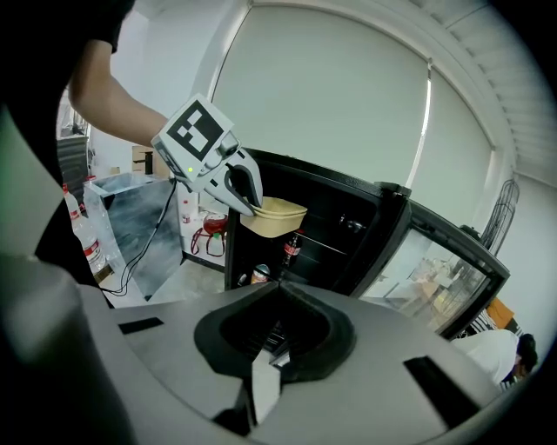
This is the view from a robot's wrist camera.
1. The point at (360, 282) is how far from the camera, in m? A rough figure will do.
0.22m.
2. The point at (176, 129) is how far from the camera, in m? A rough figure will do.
0.10m.
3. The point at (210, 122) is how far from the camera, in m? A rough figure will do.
0.12m.
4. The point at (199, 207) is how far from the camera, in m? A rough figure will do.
1.21m.
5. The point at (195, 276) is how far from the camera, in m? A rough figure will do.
1.04m.
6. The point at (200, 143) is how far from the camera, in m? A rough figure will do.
0.12m.
